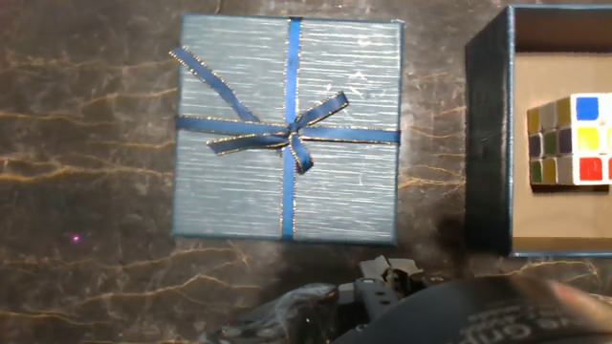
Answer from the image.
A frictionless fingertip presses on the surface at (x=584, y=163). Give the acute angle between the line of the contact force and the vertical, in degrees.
21
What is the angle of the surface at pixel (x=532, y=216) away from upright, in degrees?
90
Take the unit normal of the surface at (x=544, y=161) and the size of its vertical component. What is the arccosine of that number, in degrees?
85
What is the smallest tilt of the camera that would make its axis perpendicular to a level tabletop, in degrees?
1
